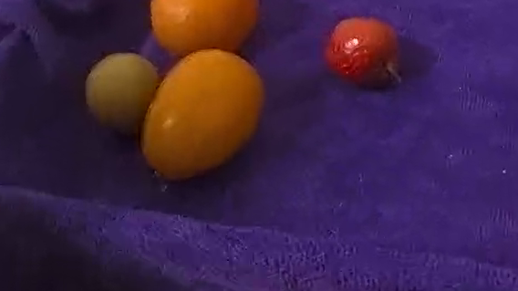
estimated width of the small red fruit: 2.2cm
sensor-to-small red fruit distance: 16.9cm
